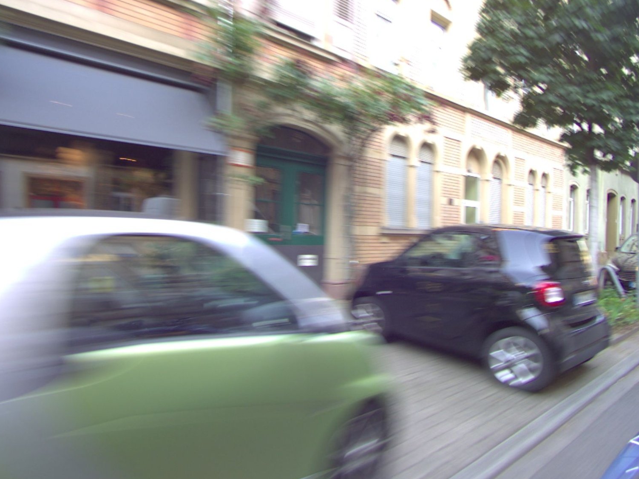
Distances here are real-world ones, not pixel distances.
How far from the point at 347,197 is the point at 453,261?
3749mm

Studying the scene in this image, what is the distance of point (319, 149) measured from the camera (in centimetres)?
879

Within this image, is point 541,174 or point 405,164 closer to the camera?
point 405,164

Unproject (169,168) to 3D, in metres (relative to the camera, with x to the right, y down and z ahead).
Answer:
(-2.29, -1.04, 6.35)

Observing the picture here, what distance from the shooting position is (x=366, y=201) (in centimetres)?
906

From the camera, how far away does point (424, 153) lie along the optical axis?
1060cm

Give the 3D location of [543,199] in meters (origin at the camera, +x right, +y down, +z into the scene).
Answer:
(8.18, -1.41, 15.75)

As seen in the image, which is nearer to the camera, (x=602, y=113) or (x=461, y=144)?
(x=602, y=113)

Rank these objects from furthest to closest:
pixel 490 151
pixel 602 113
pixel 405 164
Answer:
1. pixel 490 151
2. pixel 405 164
3. pixel 602 113

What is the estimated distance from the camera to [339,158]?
8290 mm

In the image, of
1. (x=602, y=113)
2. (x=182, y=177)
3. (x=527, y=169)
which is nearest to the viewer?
(x=182, y=177)

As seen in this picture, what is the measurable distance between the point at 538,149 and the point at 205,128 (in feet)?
42.7

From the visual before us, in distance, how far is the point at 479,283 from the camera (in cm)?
436

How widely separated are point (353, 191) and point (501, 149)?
6882mm

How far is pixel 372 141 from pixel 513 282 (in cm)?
561

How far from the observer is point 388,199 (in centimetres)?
980

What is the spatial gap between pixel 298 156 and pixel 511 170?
8701mm

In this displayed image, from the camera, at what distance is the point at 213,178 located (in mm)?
6424

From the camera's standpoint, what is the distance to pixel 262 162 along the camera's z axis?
733 centimetres

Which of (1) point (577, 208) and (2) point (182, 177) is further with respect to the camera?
(1) point (577, 208)

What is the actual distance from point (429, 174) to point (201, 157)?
6451mm

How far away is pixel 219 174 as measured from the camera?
21.7 feet

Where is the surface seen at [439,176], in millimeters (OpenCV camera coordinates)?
(3059, -1565, 10893)
